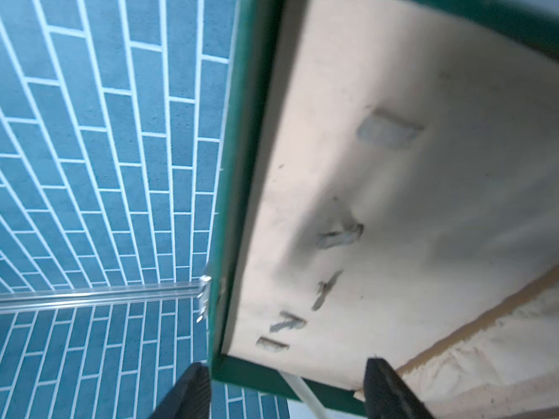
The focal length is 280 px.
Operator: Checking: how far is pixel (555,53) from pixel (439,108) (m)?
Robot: roughly 0.023 m
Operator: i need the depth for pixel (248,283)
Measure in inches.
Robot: roughly 5.8 in
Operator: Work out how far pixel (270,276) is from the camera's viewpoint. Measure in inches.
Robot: roughly 5.5 in
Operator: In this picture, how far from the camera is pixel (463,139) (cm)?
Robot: roughly 8.0 cm
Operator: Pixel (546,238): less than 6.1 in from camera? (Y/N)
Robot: Y
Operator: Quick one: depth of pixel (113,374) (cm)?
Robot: roughly 65.1 cm
